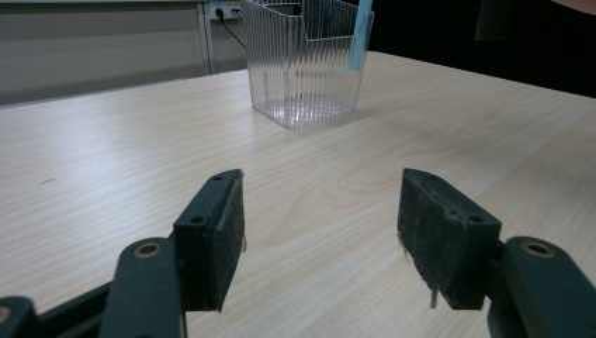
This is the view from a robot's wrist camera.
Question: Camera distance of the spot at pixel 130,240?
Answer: I'd say 0.177 metres.

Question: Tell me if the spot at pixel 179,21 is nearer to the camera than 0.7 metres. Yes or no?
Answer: no

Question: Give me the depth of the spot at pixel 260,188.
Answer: I'd estimate 0.226 metres.

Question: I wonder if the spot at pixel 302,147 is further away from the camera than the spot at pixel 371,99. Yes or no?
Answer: no

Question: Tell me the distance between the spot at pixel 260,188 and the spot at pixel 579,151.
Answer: 0.315 metres or so.

